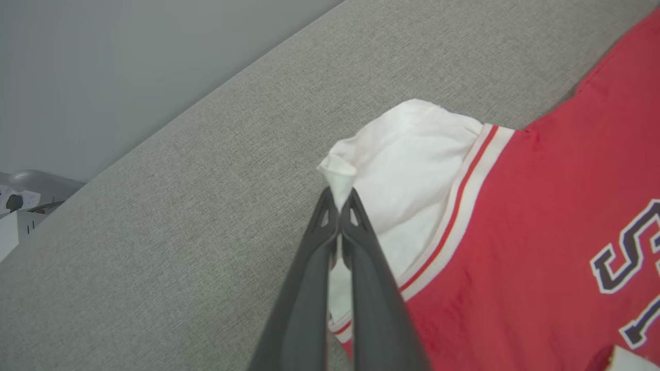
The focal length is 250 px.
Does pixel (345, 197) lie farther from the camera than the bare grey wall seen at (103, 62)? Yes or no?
no
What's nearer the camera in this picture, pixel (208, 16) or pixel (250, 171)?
pixel (250, 171)
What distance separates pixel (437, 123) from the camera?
That's 0.168 m.
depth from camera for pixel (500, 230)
That's 0.150 m.
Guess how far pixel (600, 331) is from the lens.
0.131 m.
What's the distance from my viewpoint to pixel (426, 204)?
About 0.158 m from the camera.
